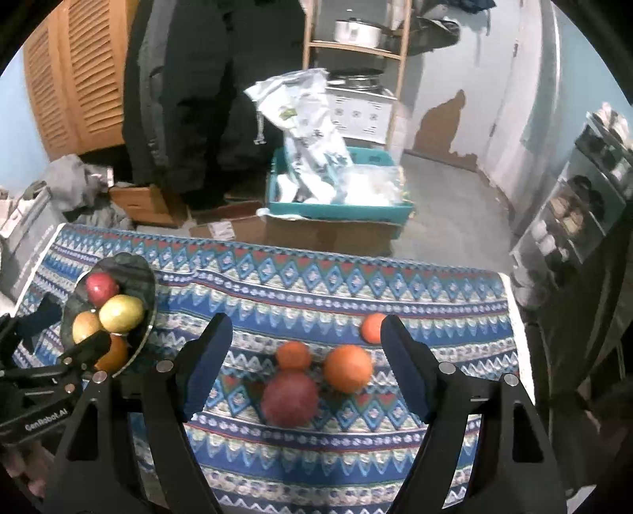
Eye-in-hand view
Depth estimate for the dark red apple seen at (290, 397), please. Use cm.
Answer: From where the picture was taken, the dark red apple seen at (290, 397) is about 23.2 centimeters away.
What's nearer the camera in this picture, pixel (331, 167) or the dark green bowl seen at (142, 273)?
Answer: Of pixel (331, 167) and the dark green bowl seen at (142, 273), nearest the camera position is the dark green bowl seen at (142, 273).
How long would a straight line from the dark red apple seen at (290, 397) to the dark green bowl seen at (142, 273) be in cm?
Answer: The 3D distance between the dark red apple seen at (290, 397) and the dark green bowl seen at (142, 273) comes to 34.4 centimeters.
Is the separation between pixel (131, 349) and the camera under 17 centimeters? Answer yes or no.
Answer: No.
